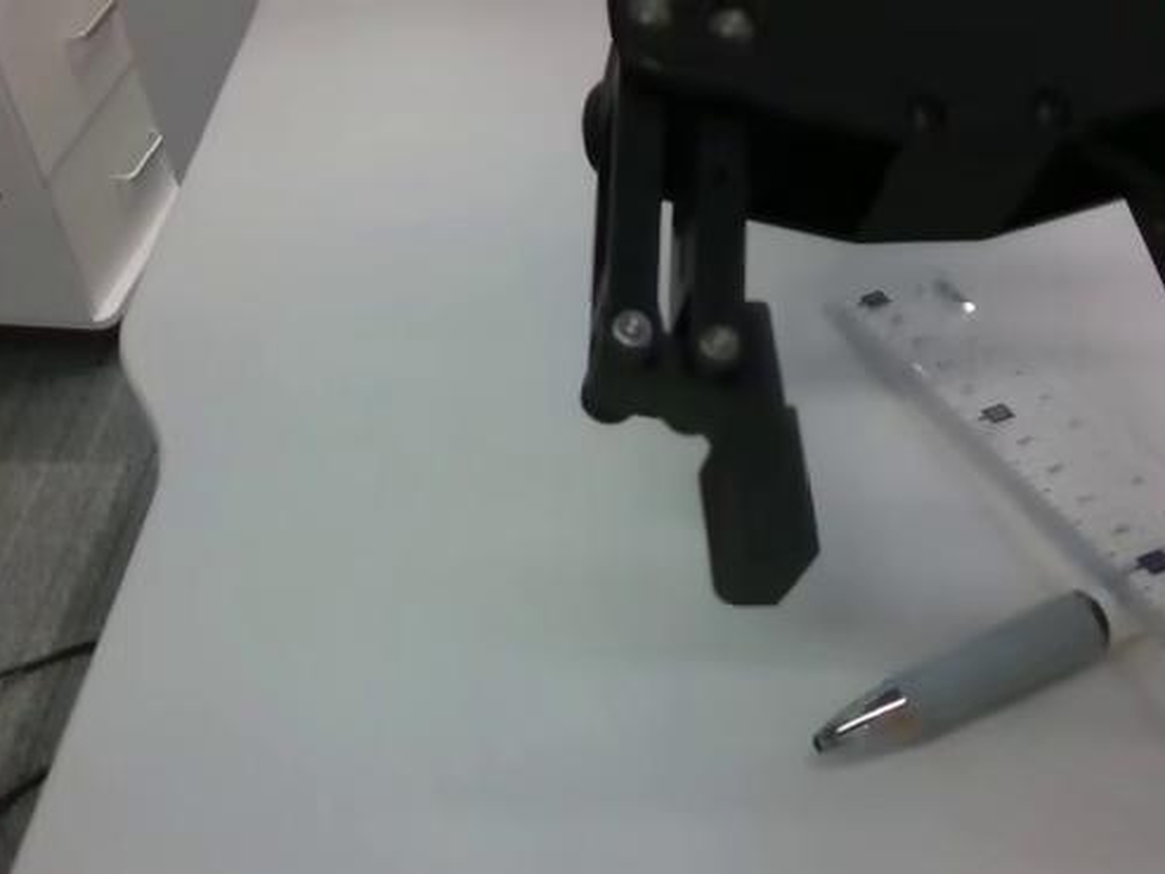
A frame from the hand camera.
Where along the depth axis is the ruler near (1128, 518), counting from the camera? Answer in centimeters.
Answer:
26 centimeters from the camera.
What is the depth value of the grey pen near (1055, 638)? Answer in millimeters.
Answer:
Roughly 248 millimeters from the viewpoint.
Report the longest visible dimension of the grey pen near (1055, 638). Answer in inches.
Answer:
2 inches.
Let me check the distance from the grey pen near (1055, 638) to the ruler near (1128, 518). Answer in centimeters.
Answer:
3 centimeters
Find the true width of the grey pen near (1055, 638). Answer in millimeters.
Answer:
Close to 12 millimeters.
